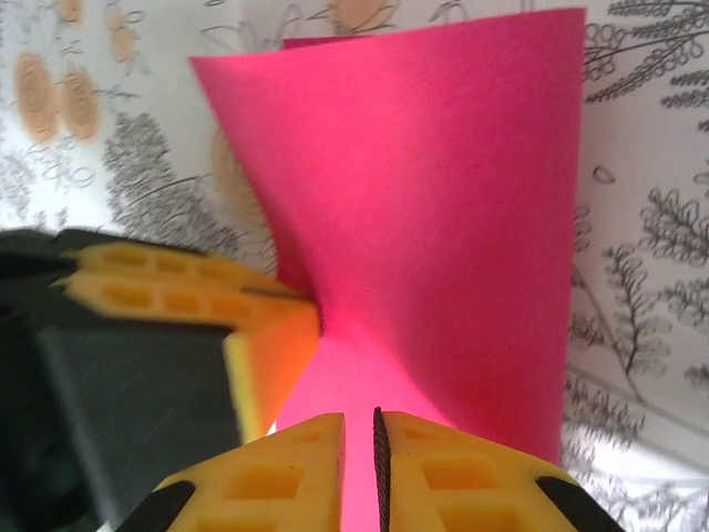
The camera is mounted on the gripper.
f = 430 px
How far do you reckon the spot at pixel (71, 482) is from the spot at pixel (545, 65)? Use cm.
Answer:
13.1
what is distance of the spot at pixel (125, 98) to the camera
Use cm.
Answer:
16.3
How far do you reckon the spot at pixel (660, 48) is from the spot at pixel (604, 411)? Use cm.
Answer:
7.2
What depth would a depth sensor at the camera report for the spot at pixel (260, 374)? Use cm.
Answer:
10.3
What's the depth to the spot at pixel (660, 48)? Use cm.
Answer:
7.4
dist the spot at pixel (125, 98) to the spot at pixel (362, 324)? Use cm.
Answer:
12.9
